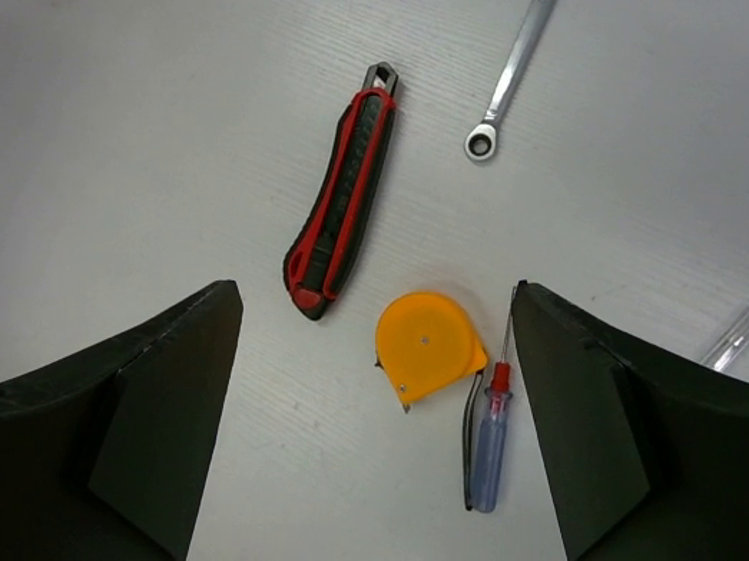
Do you disagree or agree: the gripper isn't to the right of the blue-red handled screwdriver seen at (489,447) in the wrist camera image.
Answer: Agree.
Which direction in the picture, left or right, would the blue-red handled screwdriver seen at (489,447) travel if it were pushed directly toward the gripper?
Answer: Left.
Scanning the photo from top to bottom, which of the round orange tape measure seen at (428,347) or the blue-red handled screwdriver seen at (489,447) would you reach last?
Answer: The blue-red handled screwdriver.
